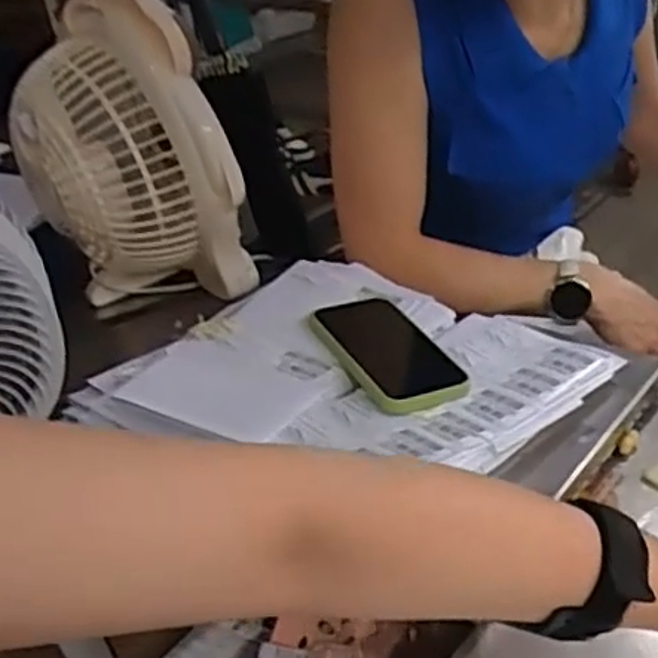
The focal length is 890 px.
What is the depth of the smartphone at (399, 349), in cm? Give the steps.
Opposite edges: (338, 304), (439, 406)
True size across the line of sight ≈ 11.2 cm
Size in the image = √((439 − 338)² + (406 − 304)²) = 144 px
Depth = focal length × true size ÷ size in the image = 890 × 11.2 ÷ 144 = 69.2 cm
